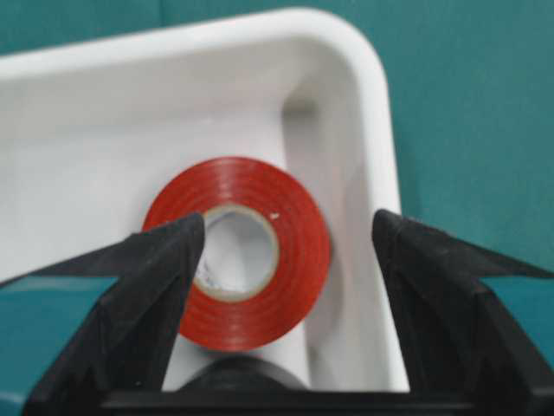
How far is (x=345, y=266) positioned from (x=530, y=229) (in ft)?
0.24

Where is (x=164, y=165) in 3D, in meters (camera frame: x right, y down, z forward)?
(-0.045, -0.017, 0.237)

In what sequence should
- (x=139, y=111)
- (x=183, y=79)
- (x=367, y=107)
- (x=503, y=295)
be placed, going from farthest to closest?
1. (x=139, y=111)
2. (x=183, y=79)
3. (x=367, y=107)
4. (x=503, y=295)

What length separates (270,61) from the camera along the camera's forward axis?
0.20m

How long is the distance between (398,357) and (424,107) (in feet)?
0.33

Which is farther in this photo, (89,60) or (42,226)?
(42,226)

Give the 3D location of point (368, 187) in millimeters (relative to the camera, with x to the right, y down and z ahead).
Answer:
(34, -6, 187)

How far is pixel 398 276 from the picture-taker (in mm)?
142

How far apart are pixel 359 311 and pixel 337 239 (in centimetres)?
3.0

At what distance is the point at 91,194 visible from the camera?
241 mm

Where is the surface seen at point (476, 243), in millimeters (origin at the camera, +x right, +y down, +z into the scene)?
(83, 15, 219)

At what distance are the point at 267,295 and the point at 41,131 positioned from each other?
0.400 ft

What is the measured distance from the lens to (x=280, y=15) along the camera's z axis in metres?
0.19

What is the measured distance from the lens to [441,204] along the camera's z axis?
22.1cm

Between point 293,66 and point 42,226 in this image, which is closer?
point 293,66

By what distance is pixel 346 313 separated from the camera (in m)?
0.22

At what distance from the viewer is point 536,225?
8.51 inches

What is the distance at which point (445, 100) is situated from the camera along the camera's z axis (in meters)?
0.22

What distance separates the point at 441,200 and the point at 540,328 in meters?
0.14

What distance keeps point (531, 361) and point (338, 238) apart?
137 millimetres

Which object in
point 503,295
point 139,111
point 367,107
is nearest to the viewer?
point 503,295

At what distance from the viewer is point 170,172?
236 mm

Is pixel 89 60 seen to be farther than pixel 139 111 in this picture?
No
